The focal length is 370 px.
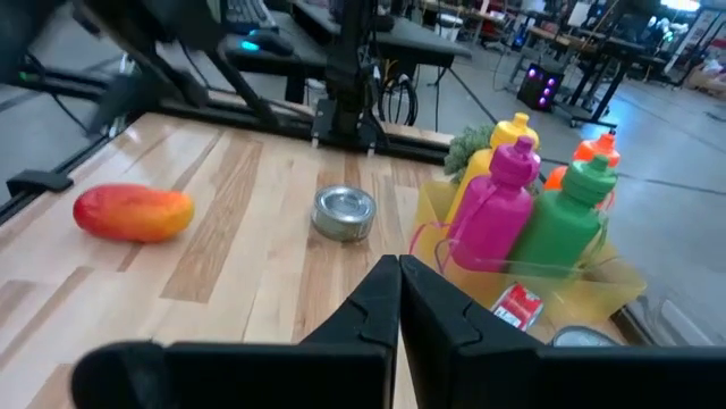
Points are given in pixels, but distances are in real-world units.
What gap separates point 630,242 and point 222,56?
2.798 meters

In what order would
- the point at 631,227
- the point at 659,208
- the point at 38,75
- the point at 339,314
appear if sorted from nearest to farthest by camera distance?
1. the point at 339,314
2. the point at 38,75
3. the point at 631,227
4. the point at 659,208

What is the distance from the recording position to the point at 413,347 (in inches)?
3.38

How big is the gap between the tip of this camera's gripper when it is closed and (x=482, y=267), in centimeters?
30.2

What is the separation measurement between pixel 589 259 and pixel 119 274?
0.510 metres

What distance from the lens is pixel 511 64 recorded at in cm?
544.0

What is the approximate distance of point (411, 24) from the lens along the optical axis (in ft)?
4.245

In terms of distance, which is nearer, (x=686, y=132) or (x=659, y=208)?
(x=659, y=208)

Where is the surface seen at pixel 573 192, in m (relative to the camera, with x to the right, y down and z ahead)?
(0.220, -0.014, 0.384)

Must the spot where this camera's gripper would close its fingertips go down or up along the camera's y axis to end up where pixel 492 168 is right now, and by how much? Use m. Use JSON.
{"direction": "up", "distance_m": 0.058}

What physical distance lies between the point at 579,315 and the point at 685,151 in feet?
17.825

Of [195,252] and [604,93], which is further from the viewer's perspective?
[604,93]

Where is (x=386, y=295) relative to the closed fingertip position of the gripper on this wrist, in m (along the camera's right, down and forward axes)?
(-0.006, 0.000, -0.033)

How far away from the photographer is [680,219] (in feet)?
9.475

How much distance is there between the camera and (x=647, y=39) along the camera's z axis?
12.835 ft

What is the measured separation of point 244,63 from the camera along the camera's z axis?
35.17 inches

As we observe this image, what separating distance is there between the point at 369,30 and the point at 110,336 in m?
0.541

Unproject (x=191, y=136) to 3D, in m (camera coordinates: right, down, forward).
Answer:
(-0.293, -0.118, 0.627)

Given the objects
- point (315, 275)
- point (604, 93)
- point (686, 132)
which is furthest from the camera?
point (686, 132)

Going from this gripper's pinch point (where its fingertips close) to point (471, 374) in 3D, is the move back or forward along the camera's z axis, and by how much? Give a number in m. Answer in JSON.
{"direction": "back", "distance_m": 0.056}

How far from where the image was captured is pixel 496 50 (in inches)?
218.94

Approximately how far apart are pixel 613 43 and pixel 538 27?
1.239 m

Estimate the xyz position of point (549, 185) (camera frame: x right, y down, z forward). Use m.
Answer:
(0.245, -0.027, 0.483)

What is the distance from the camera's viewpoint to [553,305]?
42.8cm

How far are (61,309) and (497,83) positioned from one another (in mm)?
5601

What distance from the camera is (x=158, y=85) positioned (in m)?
0.326

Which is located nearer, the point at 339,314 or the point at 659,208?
the point at 339,314
